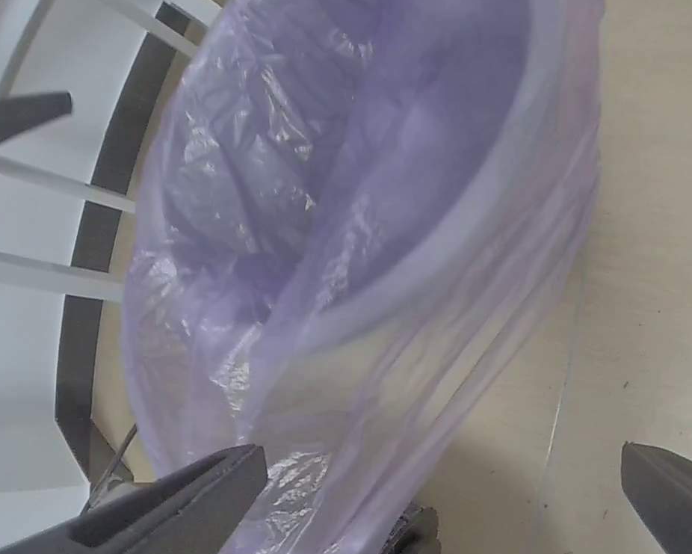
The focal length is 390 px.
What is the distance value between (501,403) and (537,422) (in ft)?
0.12

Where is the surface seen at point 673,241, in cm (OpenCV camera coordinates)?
(25.9, -2.7, 23.8)

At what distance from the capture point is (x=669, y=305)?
0.23m

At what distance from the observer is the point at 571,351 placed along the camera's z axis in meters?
0.28

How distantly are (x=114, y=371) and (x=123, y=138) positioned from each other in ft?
1.78

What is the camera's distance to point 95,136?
84.8cm

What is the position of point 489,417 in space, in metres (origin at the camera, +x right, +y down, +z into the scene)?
(0.124, 0.127, 0.317)

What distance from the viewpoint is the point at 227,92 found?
0.22 m

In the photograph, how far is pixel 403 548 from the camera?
0.884 ft

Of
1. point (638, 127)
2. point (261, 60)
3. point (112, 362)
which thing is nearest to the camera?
point (261, 60)

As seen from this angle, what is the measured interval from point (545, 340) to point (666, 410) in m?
0.12

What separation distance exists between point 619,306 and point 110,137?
106.8 cm

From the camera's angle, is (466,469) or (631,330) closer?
(631,330)

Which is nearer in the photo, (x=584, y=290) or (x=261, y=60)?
(x=261, y=60)

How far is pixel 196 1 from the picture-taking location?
1.185 feet

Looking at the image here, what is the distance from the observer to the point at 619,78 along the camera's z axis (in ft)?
0.90

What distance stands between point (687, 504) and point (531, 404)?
0.27 meters

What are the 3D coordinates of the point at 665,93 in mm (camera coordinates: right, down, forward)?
(278, -167, 247)

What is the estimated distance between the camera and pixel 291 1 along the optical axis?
0.664 ft

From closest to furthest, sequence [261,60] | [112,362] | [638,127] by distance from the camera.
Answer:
[261,60] → [638,127] → [112,362]

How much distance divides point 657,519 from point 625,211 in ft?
0.94

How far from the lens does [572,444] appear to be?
0.27m
